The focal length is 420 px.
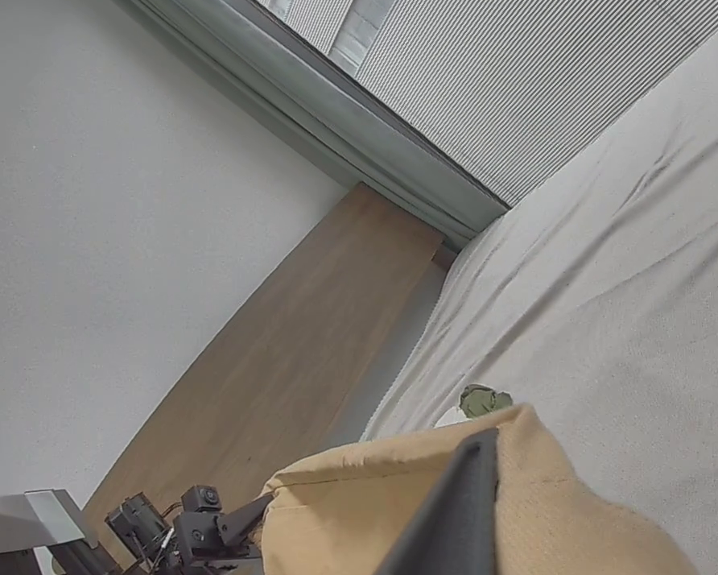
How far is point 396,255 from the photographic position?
146.1 cm

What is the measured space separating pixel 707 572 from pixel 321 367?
1.076m

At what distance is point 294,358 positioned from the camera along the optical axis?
1.211m

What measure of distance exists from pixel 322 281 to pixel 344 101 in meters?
0.596

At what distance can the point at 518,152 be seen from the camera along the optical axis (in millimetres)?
1275

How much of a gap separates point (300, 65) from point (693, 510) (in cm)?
150.9

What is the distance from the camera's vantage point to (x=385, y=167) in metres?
1.413

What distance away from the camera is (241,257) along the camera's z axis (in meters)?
1.371

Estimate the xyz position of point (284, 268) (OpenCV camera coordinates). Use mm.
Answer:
(-230, -55, 1330)

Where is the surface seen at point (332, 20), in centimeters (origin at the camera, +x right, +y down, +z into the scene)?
(-14.5, -92.6, 133.8)

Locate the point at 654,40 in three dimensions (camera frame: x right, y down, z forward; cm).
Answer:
(75.9, -66.2, 79.9)

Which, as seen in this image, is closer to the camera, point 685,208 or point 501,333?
point 685,208

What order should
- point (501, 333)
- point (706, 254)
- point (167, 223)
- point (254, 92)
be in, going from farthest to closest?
1. point (254, 92)
2. point (167, 223)
3. point (501, 333)
4. point (706, 254)

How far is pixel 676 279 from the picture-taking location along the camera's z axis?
37.5 centimetres

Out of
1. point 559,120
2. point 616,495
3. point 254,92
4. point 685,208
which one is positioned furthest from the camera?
point 254,92

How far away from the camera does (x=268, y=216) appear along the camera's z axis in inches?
57.93

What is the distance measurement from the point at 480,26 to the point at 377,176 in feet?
2.049

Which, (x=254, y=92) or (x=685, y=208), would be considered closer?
(x=685, y=208)

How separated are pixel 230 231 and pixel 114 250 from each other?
36.1cm

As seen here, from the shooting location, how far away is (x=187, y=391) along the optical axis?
109.5 cm

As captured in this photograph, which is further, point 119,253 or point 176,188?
point 176,188

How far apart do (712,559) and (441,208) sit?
4.404ft

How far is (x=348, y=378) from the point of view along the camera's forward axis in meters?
1.223
